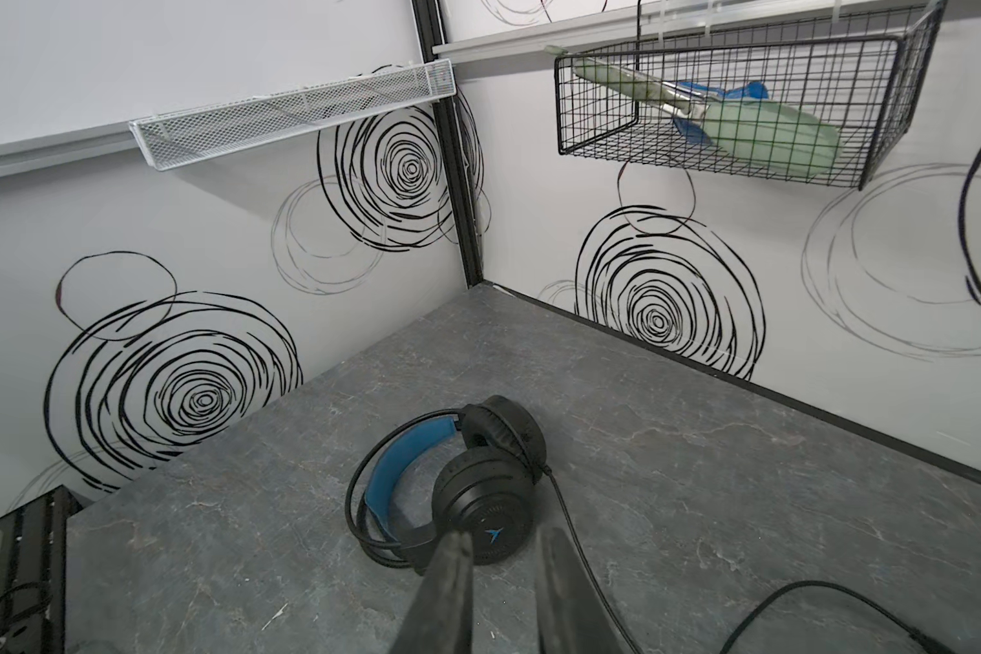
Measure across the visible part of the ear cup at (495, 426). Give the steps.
Real span ≈ 9.9 cm
Edge pixels: (464, 409), (545, 454)
Span in pixels = √((545 - 464)² + (454 - 409)²) = 93 px
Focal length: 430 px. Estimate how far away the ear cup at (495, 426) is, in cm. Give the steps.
Depth = focal length · real span / span in pixels = 430 · 9.9 / 93 = 45.8 cm
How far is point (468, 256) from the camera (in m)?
0.96
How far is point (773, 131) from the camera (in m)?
0.32
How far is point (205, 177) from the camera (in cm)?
62.1
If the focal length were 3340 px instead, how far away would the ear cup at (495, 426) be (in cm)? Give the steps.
Depth = focal length · real span / span in pixels = 3340 · 9.9 / 93 = 355.5 cm
